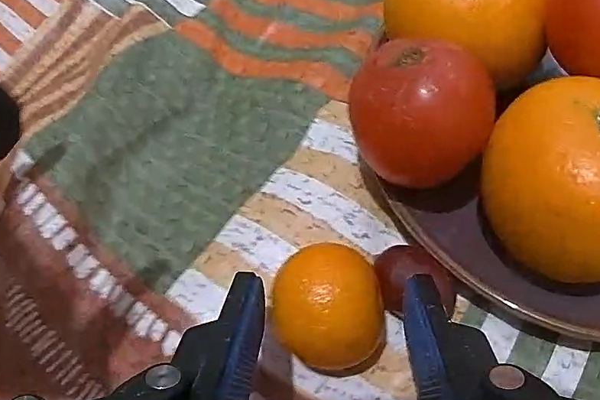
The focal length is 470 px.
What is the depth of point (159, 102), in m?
0.20
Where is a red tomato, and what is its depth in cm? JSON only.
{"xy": [421, 100], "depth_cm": 12.6}
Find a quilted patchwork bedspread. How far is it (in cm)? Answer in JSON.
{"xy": [180, 34], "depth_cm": 22.7}
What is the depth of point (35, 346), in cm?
13.5
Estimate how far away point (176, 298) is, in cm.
14.4
